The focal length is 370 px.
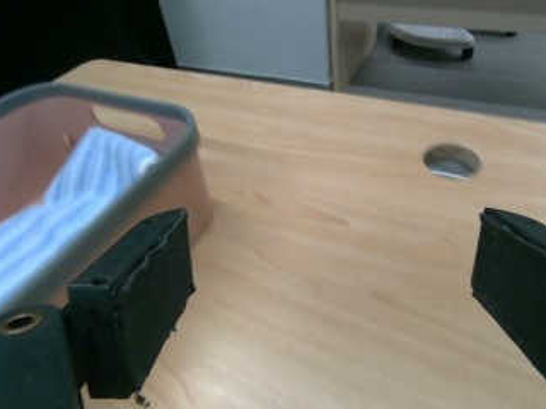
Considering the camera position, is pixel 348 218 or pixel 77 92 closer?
pixel 348 218

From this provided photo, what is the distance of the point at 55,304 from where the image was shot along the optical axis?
0.19m

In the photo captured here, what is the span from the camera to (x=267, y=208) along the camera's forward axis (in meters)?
0.31

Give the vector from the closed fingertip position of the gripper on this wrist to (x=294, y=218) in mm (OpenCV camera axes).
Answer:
(0, 5, 187)

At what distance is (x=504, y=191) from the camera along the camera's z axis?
0.937 ft

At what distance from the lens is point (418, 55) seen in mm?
1666

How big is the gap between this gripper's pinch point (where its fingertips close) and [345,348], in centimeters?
13.7

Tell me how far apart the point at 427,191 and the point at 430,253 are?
63 mm

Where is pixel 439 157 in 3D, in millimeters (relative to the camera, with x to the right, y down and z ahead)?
(151, -43, 325)

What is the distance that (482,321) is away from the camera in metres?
0.22

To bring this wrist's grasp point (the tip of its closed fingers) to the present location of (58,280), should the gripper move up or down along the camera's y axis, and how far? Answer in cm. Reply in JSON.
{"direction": "down", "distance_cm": 3.0}

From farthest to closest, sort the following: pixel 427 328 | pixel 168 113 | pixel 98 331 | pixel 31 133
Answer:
pixel 31 133 > pixel 168 113 > pixel 427 328 > pixel 98 331

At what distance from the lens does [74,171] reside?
31.7cm

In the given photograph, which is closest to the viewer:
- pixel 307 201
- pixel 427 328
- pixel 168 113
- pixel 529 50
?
pixel 427 328

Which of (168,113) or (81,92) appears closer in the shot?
(168,113)

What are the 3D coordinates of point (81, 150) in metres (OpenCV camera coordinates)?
(-0.157, -0.044, 0.316)

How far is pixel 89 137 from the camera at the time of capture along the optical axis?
1.024 feet

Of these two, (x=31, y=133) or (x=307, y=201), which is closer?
(x=307, y=201)

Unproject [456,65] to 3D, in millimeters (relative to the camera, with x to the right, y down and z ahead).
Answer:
(802, -609, 1557)

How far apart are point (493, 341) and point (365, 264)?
90mm

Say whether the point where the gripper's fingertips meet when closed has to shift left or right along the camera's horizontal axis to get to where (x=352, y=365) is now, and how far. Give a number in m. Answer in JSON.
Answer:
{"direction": "right", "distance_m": 0.029}

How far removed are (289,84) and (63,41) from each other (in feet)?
2.63

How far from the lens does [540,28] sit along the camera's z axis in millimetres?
1023

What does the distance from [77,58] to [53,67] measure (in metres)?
0.08

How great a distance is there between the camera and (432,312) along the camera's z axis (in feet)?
0.74

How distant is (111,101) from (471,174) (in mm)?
303

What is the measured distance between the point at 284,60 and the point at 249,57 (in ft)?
0.49
